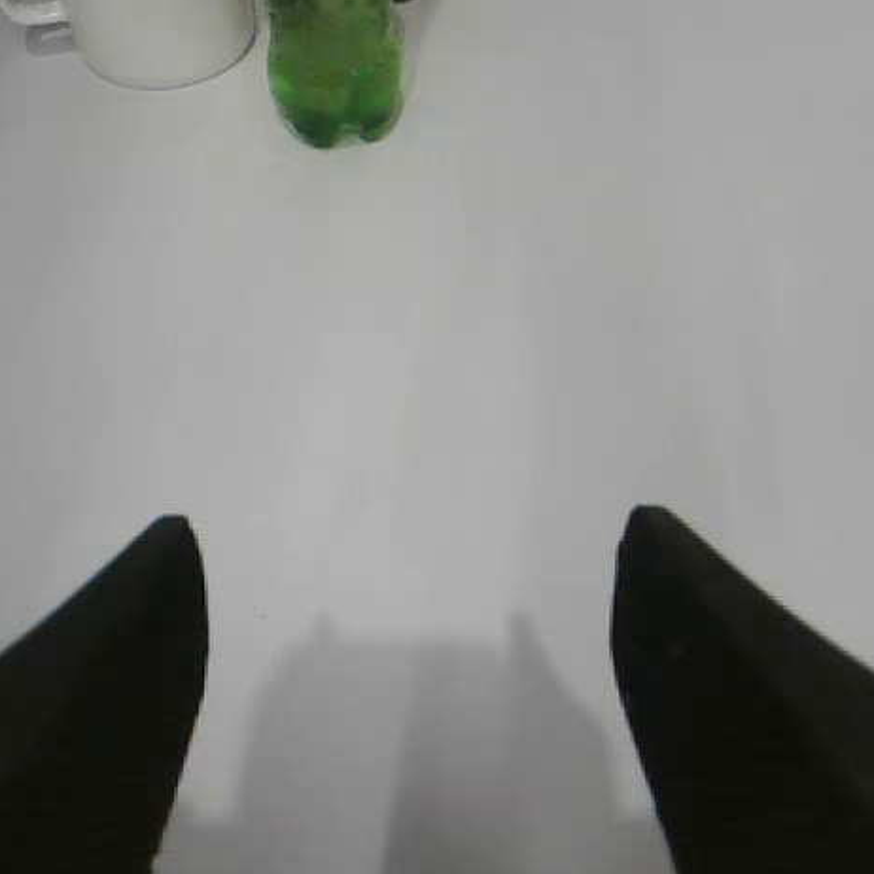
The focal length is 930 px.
[request] Considering only up and down in the image, which one takes the gripper away from the white mug at (152, 27)?
[reply] down
[request] Would the fingertips undershoot the white mug at (152, 27) if the gripper advanced 60 cm? (yes/no)
[reply] no
[request] Hey, if someone wanted to slide the white mug at (152, 27) so it lines up with the gripper, would they push it right or left in the photo?
[reply] right
